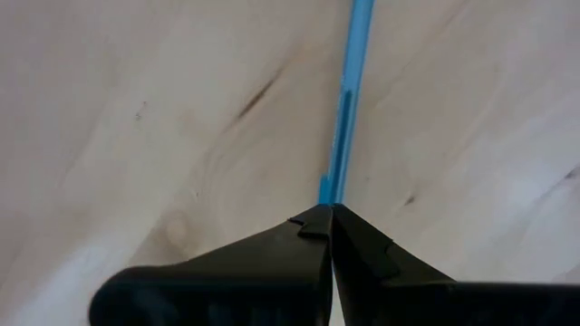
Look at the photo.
(1) Guess how far the spot at (258, 149) is from the lens. Roughly is fine. Answer in a sentence.
Solution: It's 13 cm away.
(2) 6 cm: is the spot at (235, 282) farther than that from the camera? (Y/N)
Solution: N
(3) Calculate the distance from the spot at (234, 256) to the spot at (235, 282). Roughly is fine. Tell me briefly.
Solution: About 2 cm.
(4) How far back from the lens is the spot at (296, 33)? Roughly is fine. Tell me briefly.
Solution: 12 cm, roughly.
(5) Depth check: is the spot at (234, 256) in front of the spot at (174, 40) from the camera's point of view? (Y/N)
Solution: Y
